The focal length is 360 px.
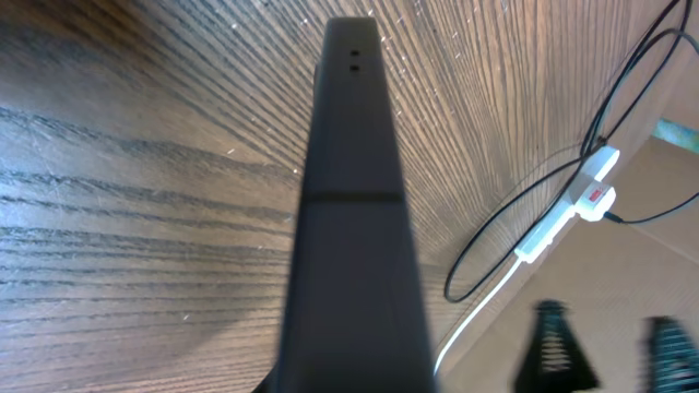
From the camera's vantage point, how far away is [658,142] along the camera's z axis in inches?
32.51

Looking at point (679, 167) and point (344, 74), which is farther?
point (679, 167)

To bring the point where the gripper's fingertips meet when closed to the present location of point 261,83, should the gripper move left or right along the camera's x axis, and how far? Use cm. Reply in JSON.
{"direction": "left", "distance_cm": 2.9}

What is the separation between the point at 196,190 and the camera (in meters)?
0.126

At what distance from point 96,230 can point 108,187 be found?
1.6 centimetres

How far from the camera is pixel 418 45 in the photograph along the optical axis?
158mm

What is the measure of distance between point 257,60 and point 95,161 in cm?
5.6

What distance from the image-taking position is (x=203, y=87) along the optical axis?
10.8 cm

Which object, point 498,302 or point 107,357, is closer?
point 107,357

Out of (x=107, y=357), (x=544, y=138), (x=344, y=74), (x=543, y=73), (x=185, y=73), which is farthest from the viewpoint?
(x=544, y=138)

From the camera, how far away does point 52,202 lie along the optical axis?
0.325ft

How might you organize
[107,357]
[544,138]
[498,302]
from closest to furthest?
[107,357] → [544,138] → [498,302]

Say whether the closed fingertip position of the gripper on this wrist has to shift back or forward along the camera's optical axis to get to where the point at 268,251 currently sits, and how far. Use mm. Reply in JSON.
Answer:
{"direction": "forward", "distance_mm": 76}

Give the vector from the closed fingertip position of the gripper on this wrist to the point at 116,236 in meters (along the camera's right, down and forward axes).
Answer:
(-0.077, -0.021, 0.022)

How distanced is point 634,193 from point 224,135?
3.266 feet

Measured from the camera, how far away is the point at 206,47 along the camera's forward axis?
0.336 ft

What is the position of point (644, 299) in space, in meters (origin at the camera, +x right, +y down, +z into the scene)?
(0.637, 0.222, 0.760)

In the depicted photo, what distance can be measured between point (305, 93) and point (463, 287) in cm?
40.4

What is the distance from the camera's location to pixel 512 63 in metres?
0.221

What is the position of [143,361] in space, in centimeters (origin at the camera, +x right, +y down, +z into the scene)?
(-3.9, 3.1, 6.6)

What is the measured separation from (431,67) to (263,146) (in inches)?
3.66

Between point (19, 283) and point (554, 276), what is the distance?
969 mm

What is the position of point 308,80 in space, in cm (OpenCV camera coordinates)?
(-1.6, -4.3, 13.1)

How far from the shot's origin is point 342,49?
0.280ft

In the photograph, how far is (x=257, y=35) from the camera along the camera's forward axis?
0.360 feet

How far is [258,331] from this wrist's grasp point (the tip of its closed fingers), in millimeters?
130

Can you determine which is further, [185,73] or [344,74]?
[185,73]
